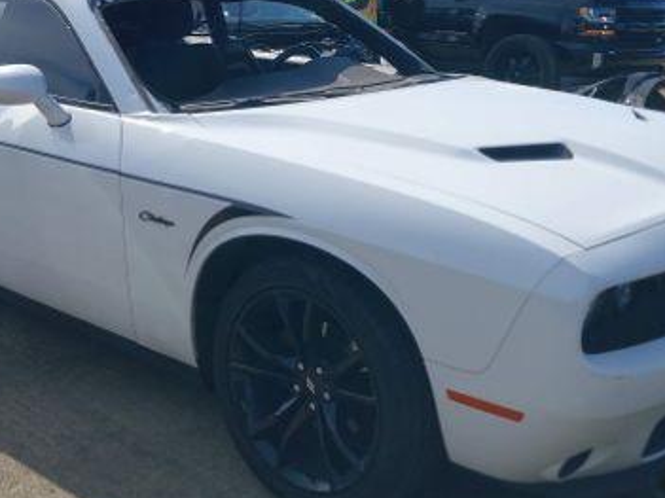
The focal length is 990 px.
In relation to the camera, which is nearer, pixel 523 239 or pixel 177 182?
pixel 523 239

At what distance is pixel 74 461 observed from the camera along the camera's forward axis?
3.23 metres

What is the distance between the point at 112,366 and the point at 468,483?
1541mm

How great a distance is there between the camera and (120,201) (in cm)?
310

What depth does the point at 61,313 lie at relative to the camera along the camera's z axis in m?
3.59

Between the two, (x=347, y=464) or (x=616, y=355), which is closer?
(x=616, y=355)

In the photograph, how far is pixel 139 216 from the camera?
10.0ft

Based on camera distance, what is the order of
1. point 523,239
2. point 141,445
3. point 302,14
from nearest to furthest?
point 523,239
point 141,445
point 302,14

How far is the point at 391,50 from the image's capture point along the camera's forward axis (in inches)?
168

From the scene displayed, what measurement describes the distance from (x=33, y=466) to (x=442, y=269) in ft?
5.26

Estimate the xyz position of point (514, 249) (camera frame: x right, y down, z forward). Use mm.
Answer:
(424, -1, 2319)

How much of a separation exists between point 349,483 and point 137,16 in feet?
6.03

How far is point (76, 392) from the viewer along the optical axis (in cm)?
369

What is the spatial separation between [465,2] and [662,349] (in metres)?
7.89

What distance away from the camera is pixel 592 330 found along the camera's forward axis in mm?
2365

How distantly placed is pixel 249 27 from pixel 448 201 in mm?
1932

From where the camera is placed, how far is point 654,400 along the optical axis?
95.8 inches

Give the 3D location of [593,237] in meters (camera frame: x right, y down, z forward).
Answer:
(0.62, -0.03, 2.36)

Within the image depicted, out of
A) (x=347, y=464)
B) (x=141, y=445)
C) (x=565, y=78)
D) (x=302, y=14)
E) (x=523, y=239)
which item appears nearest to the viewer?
(x=523, y=239)

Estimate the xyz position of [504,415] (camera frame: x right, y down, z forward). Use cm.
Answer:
(41, 40, 240)

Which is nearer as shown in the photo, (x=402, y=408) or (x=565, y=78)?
(x=402, y=408)

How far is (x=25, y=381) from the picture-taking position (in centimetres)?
378

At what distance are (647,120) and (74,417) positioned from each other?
2.26m
